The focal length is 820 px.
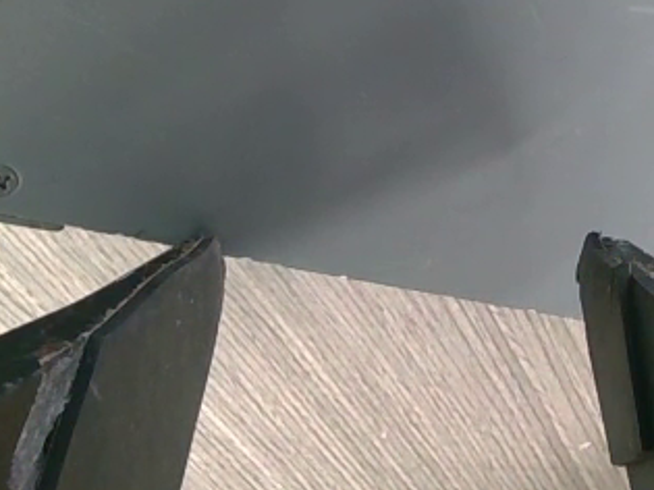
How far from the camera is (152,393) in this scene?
0.394ft

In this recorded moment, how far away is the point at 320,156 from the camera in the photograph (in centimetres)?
15.1

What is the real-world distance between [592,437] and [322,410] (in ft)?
0.389

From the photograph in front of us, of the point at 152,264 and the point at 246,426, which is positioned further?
the point at 246,426

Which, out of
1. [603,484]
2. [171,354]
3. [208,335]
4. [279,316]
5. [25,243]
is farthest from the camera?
[603,484]

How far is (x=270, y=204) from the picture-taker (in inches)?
6.00

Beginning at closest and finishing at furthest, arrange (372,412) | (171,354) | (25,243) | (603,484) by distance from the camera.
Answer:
(171,354), (25,243), (372,412), (603,484)

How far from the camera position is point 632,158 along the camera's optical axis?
0.595 ft

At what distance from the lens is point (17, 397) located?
0.268 ft

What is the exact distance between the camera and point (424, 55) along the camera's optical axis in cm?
14.9

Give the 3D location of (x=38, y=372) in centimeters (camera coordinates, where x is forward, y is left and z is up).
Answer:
(8.7, 2.9, -1.3)

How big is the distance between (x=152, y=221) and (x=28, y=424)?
65 mm

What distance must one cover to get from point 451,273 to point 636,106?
0.056m

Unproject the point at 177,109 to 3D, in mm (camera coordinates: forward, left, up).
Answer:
(137, 25, 23)

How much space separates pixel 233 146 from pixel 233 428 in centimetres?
11.4

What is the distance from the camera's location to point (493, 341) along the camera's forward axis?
0.847 feet

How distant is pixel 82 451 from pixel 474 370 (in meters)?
0.181

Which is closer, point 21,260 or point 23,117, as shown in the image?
point 23,117

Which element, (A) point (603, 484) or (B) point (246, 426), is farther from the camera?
(A) point (603, 484)

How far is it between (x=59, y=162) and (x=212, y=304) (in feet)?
0.124

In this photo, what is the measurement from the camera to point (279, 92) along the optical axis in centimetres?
14.2

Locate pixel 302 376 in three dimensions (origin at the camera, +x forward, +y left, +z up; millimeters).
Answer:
(236, 6, -36)

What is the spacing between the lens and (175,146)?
0.460ft
